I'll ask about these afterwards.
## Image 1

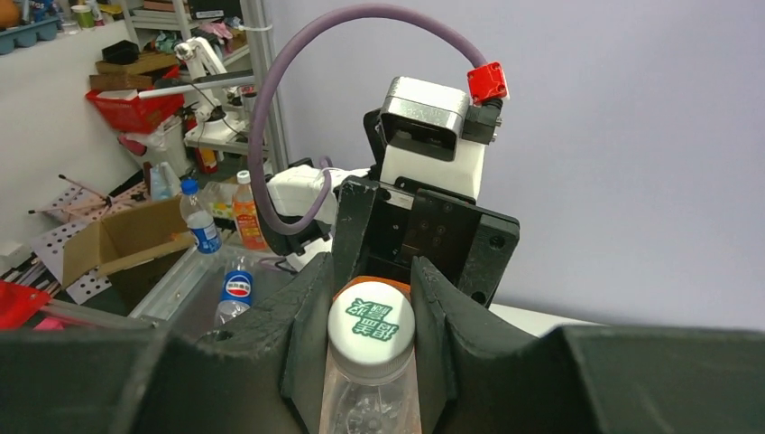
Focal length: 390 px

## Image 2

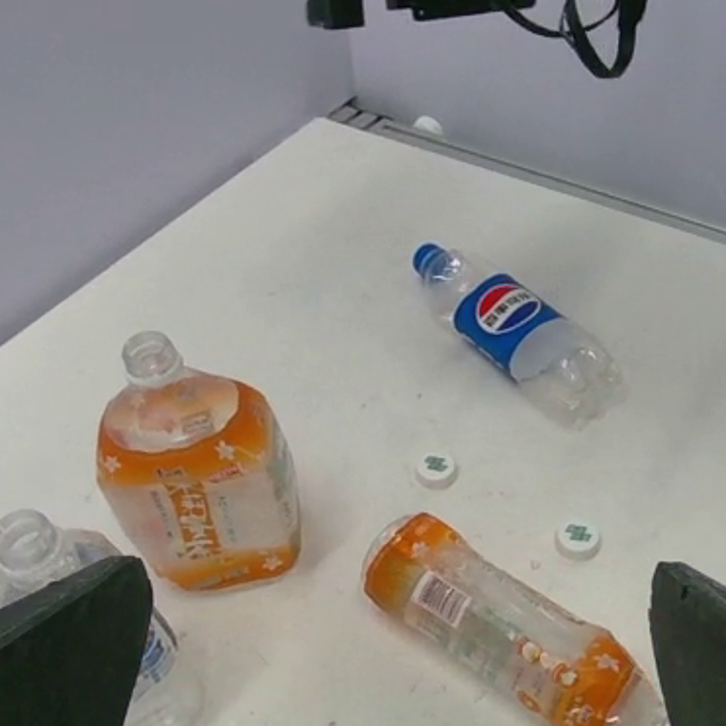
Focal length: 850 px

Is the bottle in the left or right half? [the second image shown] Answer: Left
